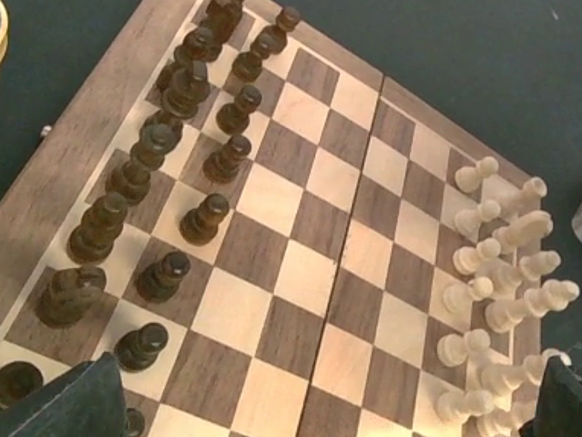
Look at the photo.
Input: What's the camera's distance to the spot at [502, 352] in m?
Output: About 0.330 m.
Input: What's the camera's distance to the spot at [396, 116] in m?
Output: About 0.366 m.
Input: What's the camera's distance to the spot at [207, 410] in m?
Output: About 0.237 m.
